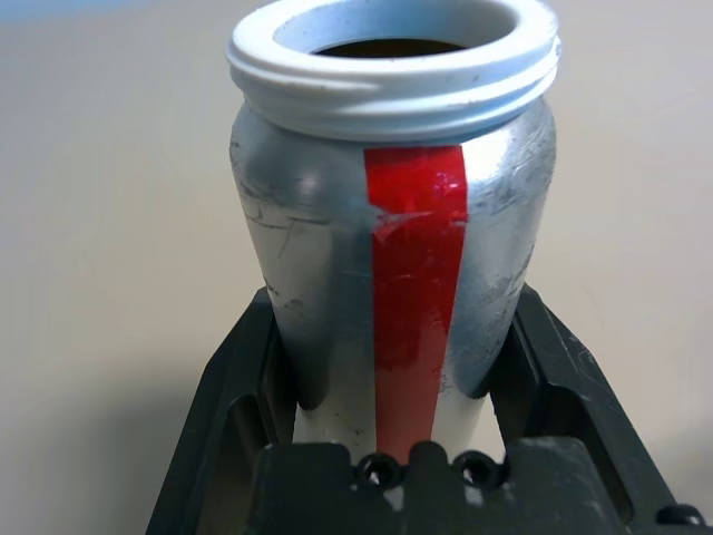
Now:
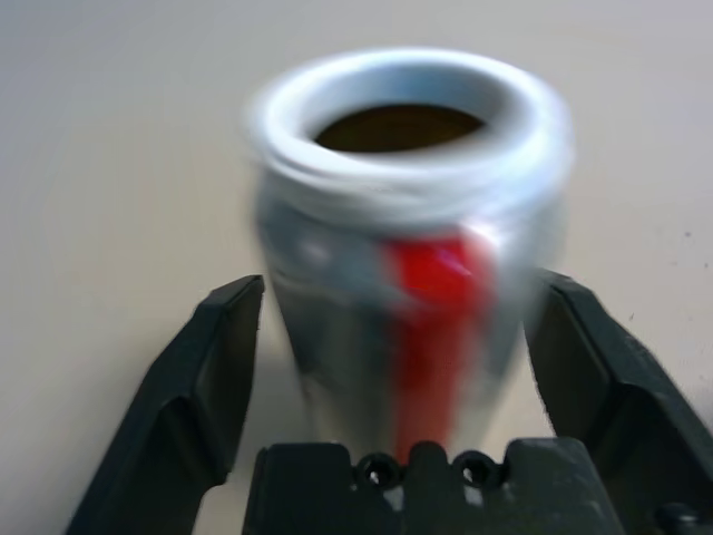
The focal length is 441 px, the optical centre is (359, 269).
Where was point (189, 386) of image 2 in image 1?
on the gripper
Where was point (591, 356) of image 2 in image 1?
on the gripper
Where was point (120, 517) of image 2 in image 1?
on the gripper
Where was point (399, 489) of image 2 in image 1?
on the gripper
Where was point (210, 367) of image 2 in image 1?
on the gripper
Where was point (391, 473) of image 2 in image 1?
on the gripper
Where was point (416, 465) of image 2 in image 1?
on the gripper
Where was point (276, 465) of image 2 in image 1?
on the gripper
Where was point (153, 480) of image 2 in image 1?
on the gripper
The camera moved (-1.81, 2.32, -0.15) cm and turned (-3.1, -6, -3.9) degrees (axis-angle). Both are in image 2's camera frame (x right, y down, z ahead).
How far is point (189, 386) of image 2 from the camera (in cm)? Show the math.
Same point in image 1: it moves with the camera, so can't triangulate
Estimated depth ~ 7.9 cm
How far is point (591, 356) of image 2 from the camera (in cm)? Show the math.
Same point in image 1: it moves with the camera, so can't triangulate
Estimated depth ~ 8.3 cm
